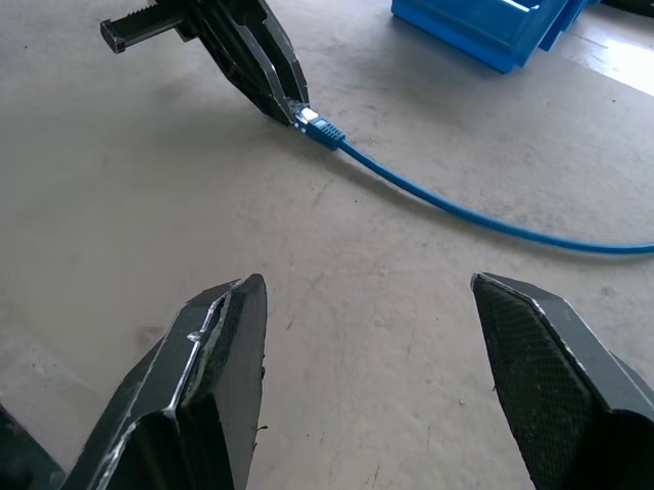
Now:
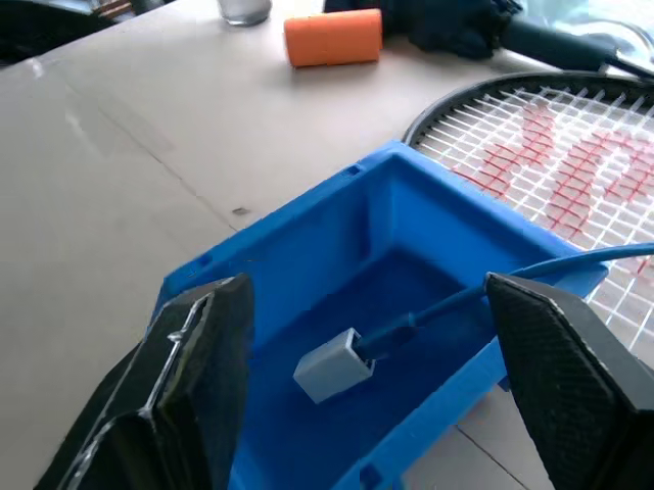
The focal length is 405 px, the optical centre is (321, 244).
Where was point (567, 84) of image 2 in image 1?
out of view
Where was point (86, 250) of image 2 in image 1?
out of view
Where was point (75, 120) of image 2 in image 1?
out of view
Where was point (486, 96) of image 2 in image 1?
out of view
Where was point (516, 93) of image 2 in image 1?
out of view
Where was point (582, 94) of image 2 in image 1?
out of view
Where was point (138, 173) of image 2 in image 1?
out of view
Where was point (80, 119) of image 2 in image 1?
out of view
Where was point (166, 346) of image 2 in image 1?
on the gripper
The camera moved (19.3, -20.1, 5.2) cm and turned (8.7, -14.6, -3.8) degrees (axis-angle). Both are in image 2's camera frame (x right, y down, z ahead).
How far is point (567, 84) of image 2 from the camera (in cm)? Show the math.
Match in image 1: out of view, so can't triangulate
Depth ≈ 36.4 cm
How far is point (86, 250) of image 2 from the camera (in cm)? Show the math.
Match in image 1: out of view, so can't triangulate
Depth ≈ 29.7 cm
